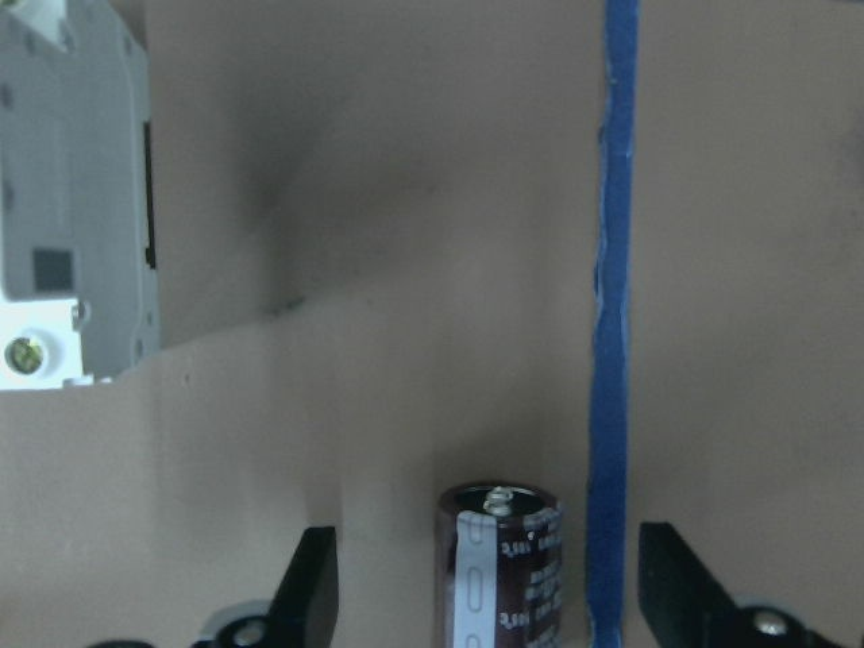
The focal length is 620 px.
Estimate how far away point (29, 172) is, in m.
0.10
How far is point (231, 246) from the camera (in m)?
0.16
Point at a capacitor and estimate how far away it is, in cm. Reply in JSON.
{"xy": [496, 527], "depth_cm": 13.9}
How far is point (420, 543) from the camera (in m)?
0.17
